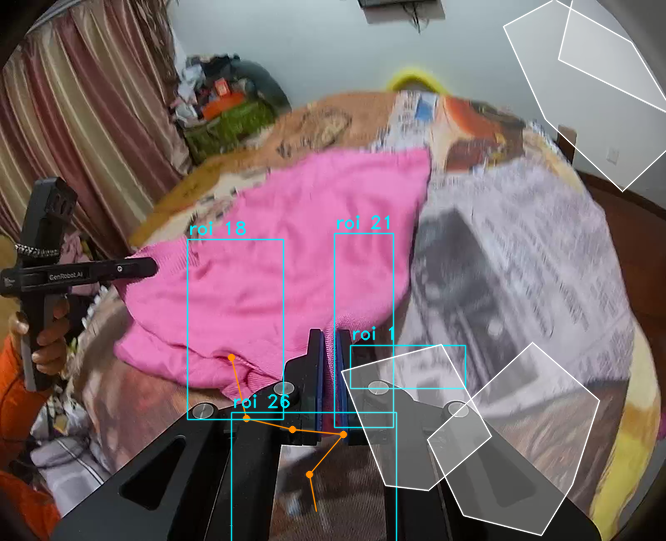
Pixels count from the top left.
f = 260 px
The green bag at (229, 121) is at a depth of 1.2 m.
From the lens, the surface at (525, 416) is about 0.1 m away.
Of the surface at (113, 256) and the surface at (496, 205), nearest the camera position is the surface at (496, 205).
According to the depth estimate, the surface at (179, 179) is 1.5 m from the camera.
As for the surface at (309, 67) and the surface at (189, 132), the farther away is the surface at (189, 132).
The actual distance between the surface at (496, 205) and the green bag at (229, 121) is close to 1.5 m.
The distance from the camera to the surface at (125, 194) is 1.2 m.
